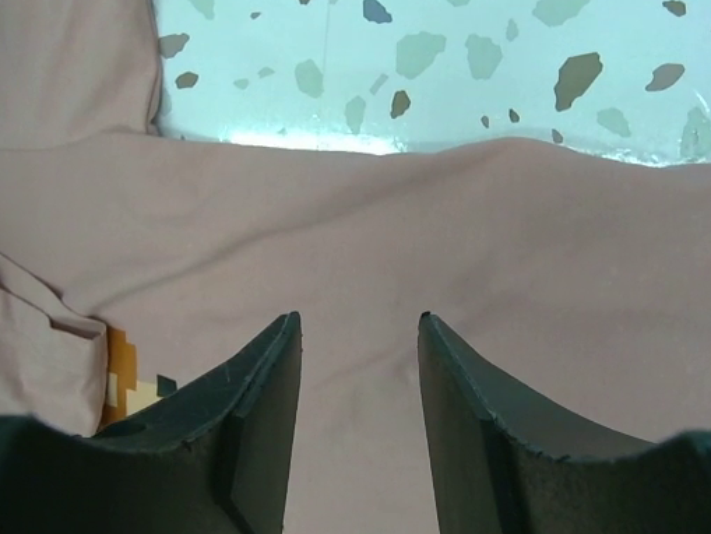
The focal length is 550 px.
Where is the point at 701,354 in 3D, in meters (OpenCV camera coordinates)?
(0.137, 0.035, 0.214)

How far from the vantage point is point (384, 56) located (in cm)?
24.3

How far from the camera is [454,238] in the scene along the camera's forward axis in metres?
0.242

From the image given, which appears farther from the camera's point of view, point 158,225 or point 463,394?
point 158,225

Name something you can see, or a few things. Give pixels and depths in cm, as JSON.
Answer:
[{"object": "pink fabric", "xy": [534, 239], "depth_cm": 23.1}]

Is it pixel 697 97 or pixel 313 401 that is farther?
pixel 313 401

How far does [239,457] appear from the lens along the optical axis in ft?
0.253

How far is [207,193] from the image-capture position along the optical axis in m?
0.283

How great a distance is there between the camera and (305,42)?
0.840ft

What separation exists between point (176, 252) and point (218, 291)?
0.032 metres

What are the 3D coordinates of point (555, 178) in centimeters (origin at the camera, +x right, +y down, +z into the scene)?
(8.2, -3.6, 22.4)

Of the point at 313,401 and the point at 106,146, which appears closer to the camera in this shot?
the point at 313,401

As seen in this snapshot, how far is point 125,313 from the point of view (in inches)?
12.25

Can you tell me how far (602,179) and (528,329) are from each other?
6.9 cm

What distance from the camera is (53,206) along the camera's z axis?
1.056 ft

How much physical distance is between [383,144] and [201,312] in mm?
131

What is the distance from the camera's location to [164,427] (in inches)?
2.93

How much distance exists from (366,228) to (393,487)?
0.414 ft
